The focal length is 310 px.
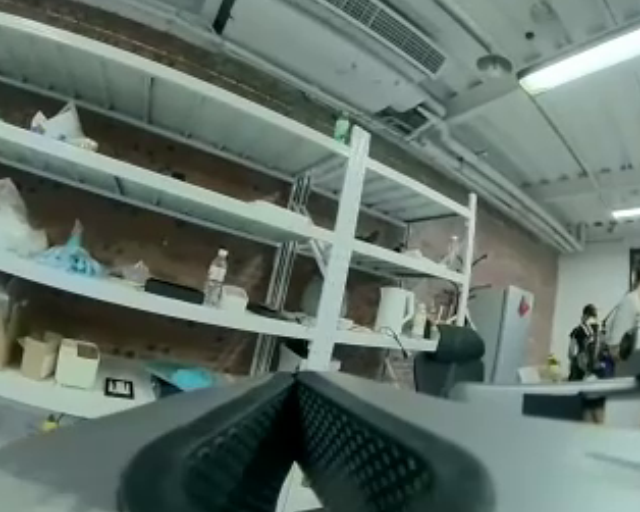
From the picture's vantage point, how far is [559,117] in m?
2.094

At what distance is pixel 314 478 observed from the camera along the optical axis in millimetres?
102

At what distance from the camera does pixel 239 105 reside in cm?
108.8

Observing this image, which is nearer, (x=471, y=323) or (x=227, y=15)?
(x=227, y=15)

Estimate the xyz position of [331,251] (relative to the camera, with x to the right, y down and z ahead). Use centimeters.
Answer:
(4.9, -1.6, 132.8)

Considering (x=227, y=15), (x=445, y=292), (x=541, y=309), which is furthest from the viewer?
(x=541, y=309)

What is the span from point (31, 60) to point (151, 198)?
0.886 meters

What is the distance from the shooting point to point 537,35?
1420mm

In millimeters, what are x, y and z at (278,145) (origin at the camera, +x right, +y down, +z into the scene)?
(-205, -553, 1470)

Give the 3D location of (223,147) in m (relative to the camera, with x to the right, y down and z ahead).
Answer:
(-0.544, -0.609, 1.613)

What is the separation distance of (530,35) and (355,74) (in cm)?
113.5

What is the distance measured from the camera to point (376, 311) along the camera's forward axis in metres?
2.261

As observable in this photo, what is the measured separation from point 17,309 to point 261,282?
4.054 ft

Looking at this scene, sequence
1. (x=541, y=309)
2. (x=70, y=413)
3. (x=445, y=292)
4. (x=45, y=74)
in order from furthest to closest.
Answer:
(x=541, y=309) > (x=445, y=292) > (x=45, y=74) > (x=70, y=413)

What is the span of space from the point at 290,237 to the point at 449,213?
41.56 inches

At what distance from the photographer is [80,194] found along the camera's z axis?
50.39 inches

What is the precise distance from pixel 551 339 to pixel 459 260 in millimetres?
3460

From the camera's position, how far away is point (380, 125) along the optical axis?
214.4 centimetres

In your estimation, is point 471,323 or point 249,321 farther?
point 471,323

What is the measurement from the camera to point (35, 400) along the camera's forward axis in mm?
732

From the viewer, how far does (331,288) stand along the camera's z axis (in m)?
1.318

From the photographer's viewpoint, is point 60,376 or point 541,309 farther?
point 541,309

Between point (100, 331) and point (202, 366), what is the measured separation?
0.581m
